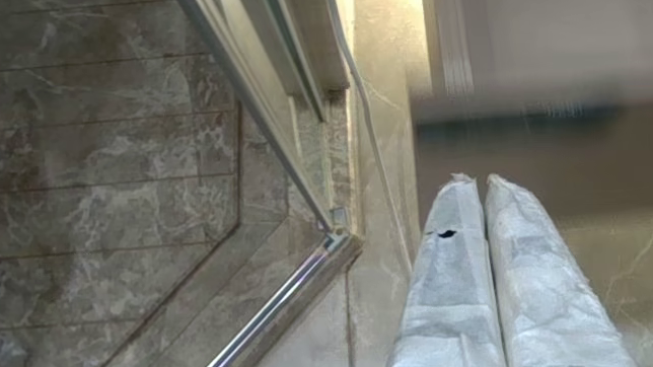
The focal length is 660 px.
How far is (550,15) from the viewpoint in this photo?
42.9 cm

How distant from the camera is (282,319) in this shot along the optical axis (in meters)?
0.57

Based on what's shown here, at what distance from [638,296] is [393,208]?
0.24 meters

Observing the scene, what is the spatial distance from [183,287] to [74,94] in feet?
0.74

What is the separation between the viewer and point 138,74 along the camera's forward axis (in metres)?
0.68

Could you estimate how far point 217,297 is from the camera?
0.59 m

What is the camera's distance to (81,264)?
0.61 metres

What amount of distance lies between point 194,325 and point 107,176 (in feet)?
0.55

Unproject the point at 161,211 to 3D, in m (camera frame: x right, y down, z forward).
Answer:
(-0.153, 0.028, 0.625)

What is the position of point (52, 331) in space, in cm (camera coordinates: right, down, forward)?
(-23.9, 13.0, 59.3)

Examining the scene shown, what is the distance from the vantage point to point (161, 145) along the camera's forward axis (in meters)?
0.65

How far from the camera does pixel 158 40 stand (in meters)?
0.69

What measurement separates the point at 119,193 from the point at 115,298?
0.328ft

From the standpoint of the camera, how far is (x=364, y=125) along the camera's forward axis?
0.65 metres

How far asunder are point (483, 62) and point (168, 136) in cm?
34.1

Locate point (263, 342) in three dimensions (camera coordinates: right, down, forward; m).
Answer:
(-0.057, 0.139, 0.567)

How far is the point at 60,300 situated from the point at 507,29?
17.49 inches

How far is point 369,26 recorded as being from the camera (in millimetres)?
691
